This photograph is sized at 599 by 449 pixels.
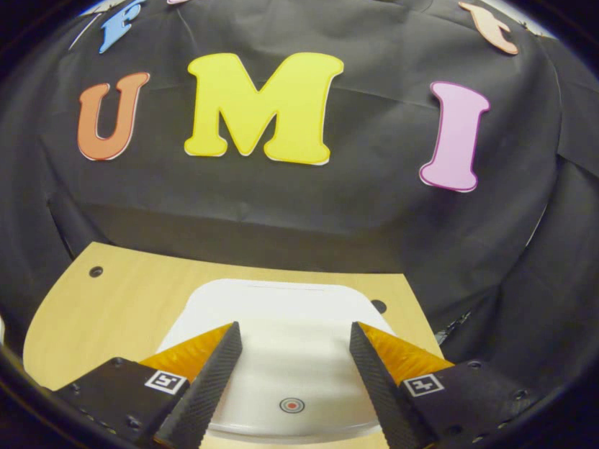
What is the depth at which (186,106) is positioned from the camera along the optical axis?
0.42 metres

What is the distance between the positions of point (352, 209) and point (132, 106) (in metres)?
0.66

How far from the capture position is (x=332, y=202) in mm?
535

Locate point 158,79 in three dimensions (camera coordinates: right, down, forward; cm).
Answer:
(-34.9, -41.0, 37.1)

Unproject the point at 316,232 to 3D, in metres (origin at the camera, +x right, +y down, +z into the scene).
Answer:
(0.043, 0.022, 0.581)

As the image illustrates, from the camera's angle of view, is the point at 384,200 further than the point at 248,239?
No

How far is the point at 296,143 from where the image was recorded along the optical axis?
1.533 ft

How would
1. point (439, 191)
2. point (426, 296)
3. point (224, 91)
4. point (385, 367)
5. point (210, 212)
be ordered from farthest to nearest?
point (426, 296), point (210, 212), point (439, 191), point (224, 91), point (385, 367)

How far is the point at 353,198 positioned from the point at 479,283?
0.60 metres

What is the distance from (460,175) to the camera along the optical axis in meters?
0.43

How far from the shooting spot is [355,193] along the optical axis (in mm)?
518

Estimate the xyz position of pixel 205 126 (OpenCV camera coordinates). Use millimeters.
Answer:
(-213, -254, 446)

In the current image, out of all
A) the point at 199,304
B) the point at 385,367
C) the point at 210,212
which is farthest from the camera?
the point at 210,212

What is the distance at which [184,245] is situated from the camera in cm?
62.9

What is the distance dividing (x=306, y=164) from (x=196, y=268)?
465 millimetres

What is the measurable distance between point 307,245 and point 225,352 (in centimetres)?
50.4

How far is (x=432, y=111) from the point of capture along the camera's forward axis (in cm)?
38.3

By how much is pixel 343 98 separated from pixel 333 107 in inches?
1.25

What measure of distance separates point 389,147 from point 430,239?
328 mm

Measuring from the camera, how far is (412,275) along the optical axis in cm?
67.7

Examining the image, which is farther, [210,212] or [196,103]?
[210,212]

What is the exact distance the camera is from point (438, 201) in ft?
1.63

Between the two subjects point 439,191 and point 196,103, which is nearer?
point 196,103
